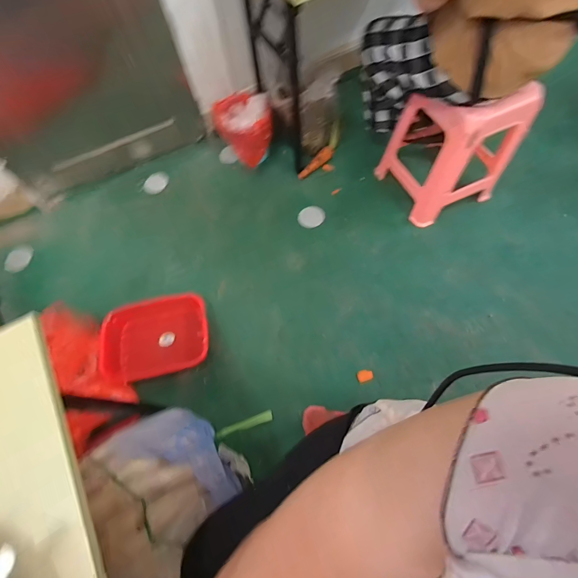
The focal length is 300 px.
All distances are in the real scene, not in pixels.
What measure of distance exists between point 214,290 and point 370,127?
0.989 m

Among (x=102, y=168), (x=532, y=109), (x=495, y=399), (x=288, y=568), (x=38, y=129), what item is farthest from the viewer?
(x=102, y=168)

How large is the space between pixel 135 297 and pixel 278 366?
0.628 meters

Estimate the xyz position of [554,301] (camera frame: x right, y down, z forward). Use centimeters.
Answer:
(102.9, 4.8, 117.8)

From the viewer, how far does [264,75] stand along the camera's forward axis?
1302mm

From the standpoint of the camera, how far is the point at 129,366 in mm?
1099

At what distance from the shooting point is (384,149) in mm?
1328

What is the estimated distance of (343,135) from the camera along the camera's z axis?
1.434 m

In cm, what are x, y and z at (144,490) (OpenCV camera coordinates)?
(-38.3, 53.5, 80.8)

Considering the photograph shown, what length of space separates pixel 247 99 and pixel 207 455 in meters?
1.356

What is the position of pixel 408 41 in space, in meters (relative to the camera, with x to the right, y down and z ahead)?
(0.367, -0.757, 0.932)

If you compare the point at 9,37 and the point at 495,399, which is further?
the point at 9,37

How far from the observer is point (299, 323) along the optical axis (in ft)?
3.849

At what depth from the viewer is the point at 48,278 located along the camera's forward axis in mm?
1264

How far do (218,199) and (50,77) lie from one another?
730 mm

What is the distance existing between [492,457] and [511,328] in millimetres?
1235

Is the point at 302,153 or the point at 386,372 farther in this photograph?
the point at 302,153

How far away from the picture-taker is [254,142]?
1307 millimetres

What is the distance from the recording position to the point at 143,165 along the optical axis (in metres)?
1.474

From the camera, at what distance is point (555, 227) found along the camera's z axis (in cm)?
125.5

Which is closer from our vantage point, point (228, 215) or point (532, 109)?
point (532, 109)

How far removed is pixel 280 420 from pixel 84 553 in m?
0.733

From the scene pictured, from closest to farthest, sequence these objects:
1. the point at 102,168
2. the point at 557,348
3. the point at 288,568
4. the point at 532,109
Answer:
the point at 288,568
the point at 532,109
the point at 557,348
the point at 102,168
